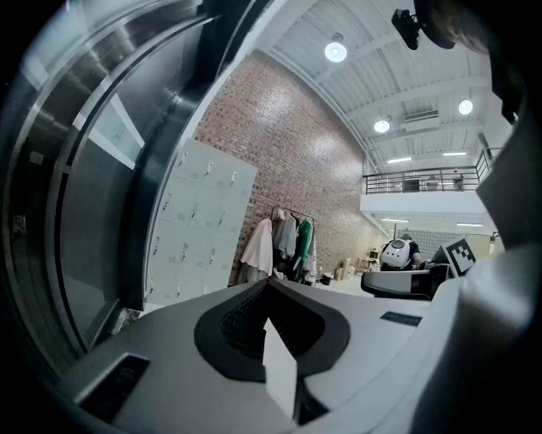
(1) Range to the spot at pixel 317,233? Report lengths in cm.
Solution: 294.0 cm
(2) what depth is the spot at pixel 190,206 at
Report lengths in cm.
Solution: 117.0 cm
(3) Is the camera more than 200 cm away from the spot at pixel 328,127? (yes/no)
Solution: Yes
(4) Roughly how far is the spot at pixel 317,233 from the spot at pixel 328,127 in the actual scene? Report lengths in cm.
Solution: 320.3 cm
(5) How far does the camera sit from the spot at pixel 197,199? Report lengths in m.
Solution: 1.203 m
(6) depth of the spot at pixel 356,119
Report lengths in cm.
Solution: 400.6 cm
